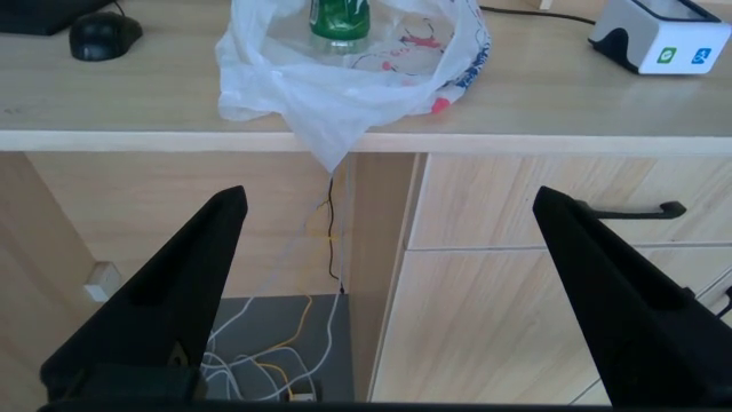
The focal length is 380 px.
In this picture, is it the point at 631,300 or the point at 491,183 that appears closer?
the point at 631,300

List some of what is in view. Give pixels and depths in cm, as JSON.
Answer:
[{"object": "cabinet fronts", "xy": [515, 309], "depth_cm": 53.5}]

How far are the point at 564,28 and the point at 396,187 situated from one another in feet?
1.23

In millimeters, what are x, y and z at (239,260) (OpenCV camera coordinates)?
(-383, 133, 1132)

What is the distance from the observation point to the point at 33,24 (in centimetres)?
42.4

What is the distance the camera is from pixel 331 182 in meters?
0.92

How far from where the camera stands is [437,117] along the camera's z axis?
0.34 m

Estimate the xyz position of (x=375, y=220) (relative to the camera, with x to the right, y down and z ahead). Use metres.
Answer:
(0.013, 0.007, 0.596)

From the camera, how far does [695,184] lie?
395 millimetres

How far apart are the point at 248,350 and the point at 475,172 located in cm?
102.3

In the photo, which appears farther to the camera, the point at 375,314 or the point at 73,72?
the point at 375,314

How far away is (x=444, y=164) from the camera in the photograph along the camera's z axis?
344mm

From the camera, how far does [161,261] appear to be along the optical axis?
0.294 ft

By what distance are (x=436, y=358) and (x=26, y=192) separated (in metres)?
0.94

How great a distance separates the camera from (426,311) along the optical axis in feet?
1.70

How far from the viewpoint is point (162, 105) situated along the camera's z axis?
32.7cm

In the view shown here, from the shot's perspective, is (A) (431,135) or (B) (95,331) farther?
(A) (431,135)
